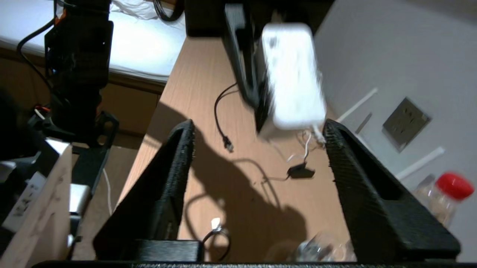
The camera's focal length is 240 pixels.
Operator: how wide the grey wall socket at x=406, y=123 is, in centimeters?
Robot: 10.4 centimeters
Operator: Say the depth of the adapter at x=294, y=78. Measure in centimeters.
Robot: 12.5 centimeters
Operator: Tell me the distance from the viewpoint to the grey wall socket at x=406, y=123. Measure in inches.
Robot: 23.7 inches
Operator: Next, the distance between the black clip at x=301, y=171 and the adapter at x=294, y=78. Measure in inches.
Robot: 18.1 inches
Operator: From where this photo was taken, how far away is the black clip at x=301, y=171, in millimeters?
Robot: 555 millimeters
